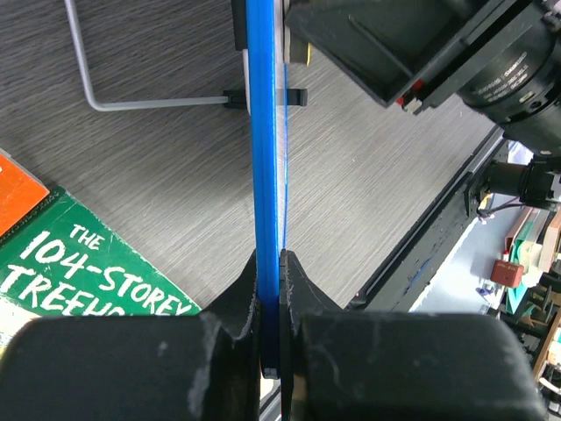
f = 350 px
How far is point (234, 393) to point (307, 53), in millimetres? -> Roughly 207 mm.
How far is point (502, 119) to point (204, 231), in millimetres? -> Roughly 230 mm.
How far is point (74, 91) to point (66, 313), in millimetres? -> Roughly 128 mm.
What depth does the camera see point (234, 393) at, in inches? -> Roughly 2.2 in.
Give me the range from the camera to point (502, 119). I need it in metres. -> Roughly 0.230 m.
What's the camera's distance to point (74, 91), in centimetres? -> Roughly 19.6 cm.
